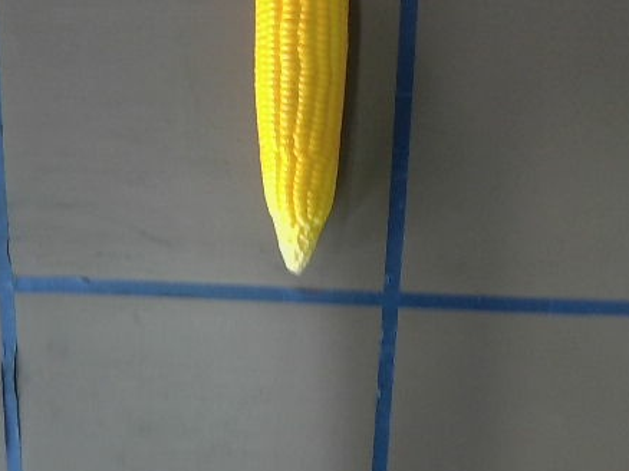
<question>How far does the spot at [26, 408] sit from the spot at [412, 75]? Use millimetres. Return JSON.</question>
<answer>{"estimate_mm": 318}</answer>
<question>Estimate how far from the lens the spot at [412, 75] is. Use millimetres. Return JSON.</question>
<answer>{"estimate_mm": 382}</answer>
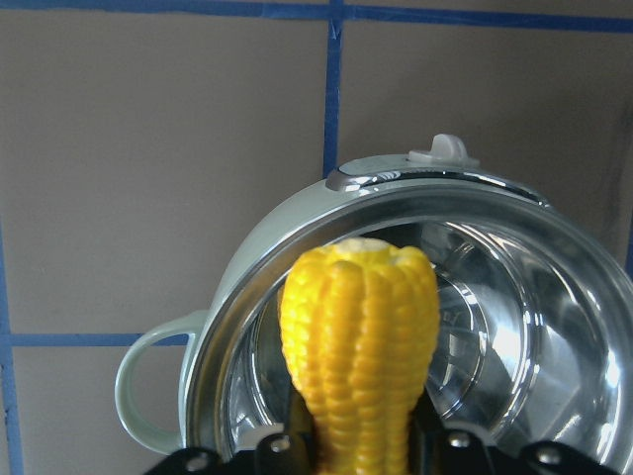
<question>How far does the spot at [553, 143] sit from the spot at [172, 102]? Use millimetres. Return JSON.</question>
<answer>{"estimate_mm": 277}</answer>
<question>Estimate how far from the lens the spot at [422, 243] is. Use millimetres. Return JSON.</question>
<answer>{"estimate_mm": 278}</answer>
